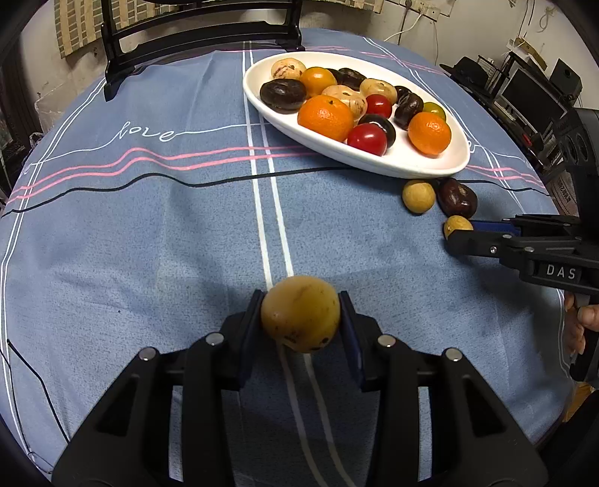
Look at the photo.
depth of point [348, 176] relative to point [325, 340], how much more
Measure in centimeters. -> 7.7 cm.
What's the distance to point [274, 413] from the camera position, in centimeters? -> 9.4 cm.
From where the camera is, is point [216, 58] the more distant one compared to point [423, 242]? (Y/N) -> Y.
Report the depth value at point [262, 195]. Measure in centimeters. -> 15.9 cm.
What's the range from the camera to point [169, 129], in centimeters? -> 18.2 cm.
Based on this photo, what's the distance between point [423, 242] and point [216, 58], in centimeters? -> 40.8 cm.
